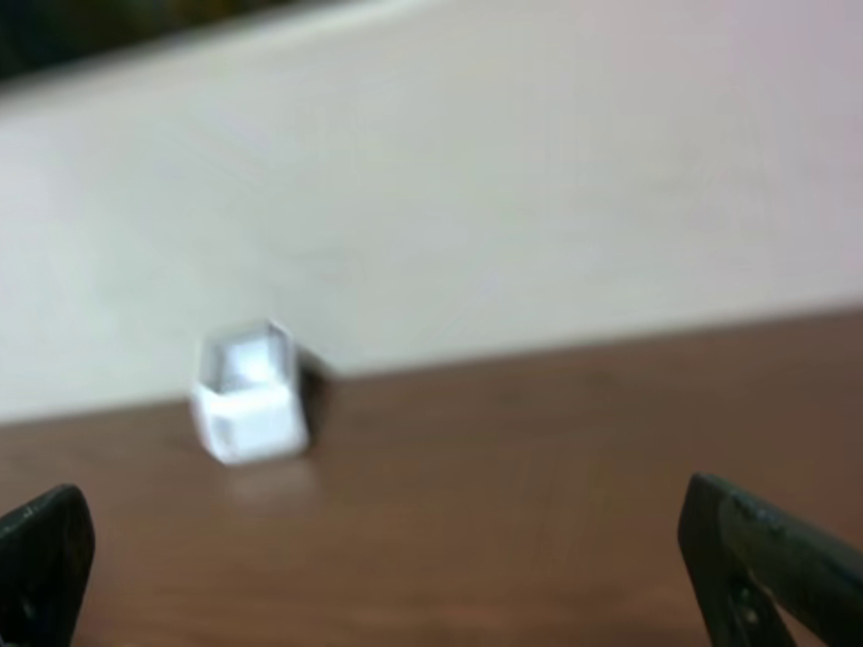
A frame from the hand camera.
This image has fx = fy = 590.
Side to side, the width of the white box-shaped barcode scanner at (245, 392) is about 9.8 centimeters.
Relative to the camera, the white box-shaped barcode scanner at (245, 392) sits at a depth of 51.2 centimeters.
